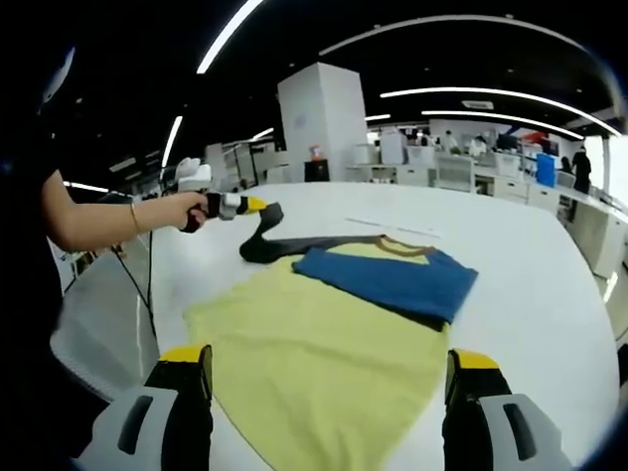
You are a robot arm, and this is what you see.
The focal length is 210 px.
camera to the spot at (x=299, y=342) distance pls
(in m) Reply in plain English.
Relative to the camera, the spot at (x=299, y=342) sits at a depth of 0.231 m.

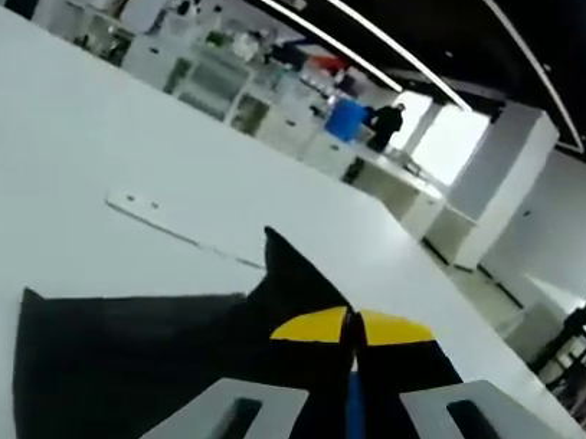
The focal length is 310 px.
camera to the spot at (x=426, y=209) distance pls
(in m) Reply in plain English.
Relative to the camera, the spot at (x=426, y=209) sits at a depth of 2.868 m.

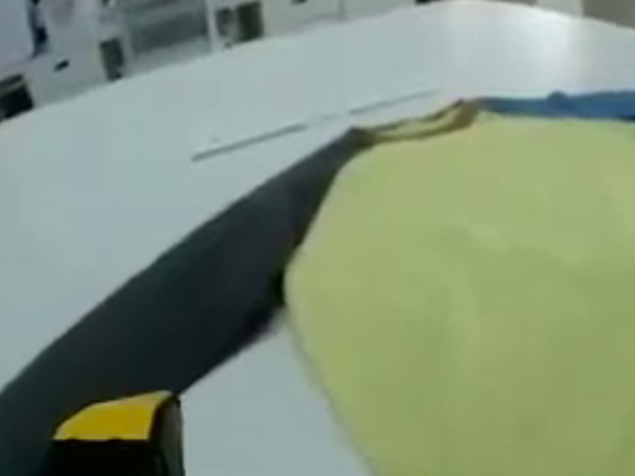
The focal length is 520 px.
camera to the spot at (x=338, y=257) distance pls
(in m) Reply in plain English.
Relative to the camera, the spot at (x=338, y=257) sits at a depth of 0.337 m.

